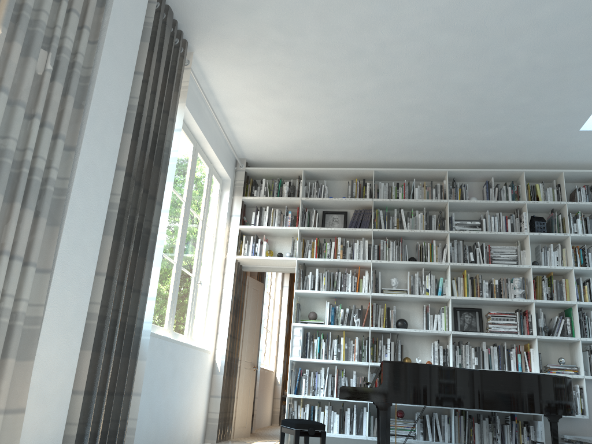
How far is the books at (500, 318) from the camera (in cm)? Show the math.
Edges: (486, 318), (515, 318)
Real size ≈ 30.9 cm
Apparent size = 515 - 486 = 29 px
Focal length ≈ 510 px
Depth = focal length × real size / apparent size = 510 × 30.9 / 29 = 543.4 cm
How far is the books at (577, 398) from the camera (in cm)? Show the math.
Edges: (576, 384), (578, 415)
Real size ≈ 30.0 cm
Apparent size = √((578 - 576)² + (415 - 384)²) = 31 px
Depth = focal length × real size / apparent size = 510 × 30.0 / 31 = 493.5 cm
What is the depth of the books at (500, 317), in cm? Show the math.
Edges: (486, 318), (515, 317)
Real size ≈ 31.1 cm
Apparent size = √((515 - 486)² + (318 - 317)²) = 29 px
Depth = focal length × real size / apparent size = 510 × 31.1 / 29 = 546.9 cm
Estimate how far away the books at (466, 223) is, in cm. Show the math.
Edges: (454, 222), (480, 223)
Real size ≈ 30.3 cm
Apparent size = √((480 - 454)² + (223 - 222)²) = 26 px
Depth = focal length × real size / apparent size = 510 × 30.3 / 26 = 594.3 cm
